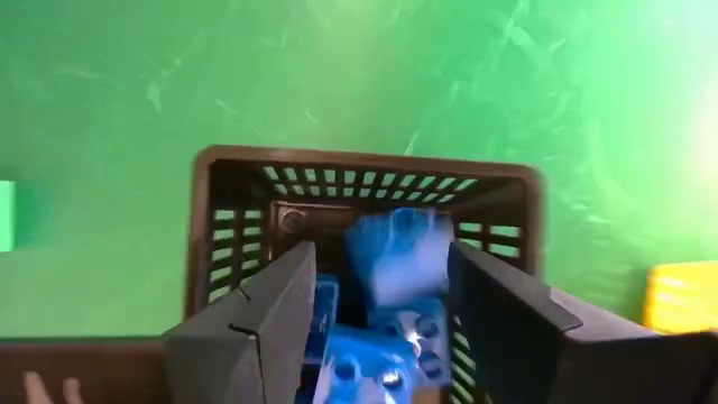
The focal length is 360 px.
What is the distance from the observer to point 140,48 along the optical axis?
16.3cm

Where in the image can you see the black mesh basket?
[365,195]

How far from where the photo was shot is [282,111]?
0.164 meters

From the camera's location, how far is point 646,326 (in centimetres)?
16.7

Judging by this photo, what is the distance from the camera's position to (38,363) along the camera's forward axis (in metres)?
0.035

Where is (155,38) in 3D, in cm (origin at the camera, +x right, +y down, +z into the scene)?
(-9.0, -7.3, 16.3)

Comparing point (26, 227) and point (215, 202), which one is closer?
point (215, 202)

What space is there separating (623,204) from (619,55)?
0.227 feet

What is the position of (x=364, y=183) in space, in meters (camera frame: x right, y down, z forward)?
(0.002, -0.007, 0.134)

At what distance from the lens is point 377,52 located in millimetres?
166

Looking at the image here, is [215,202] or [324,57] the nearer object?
[215,202]

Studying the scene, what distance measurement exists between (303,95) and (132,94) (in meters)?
0.076

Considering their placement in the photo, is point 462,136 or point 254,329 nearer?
point 254,329

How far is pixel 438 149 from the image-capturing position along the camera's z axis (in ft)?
0.545

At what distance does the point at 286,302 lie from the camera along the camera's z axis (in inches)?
2.93

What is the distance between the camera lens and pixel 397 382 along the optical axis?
0.118 m

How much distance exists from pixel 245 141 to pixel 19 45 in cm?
10.7
